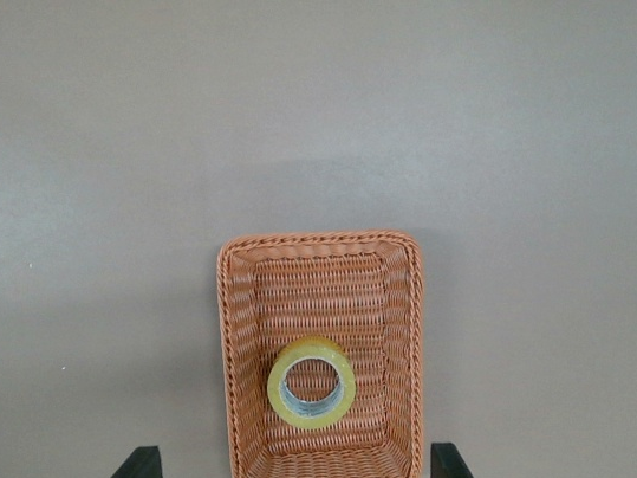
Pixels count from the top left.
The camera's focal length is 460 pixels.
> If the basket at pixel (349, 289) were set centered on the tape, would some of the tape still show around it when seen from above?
no
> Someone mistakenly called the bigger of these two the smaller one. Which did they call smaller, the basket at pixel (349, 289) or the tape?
the basket
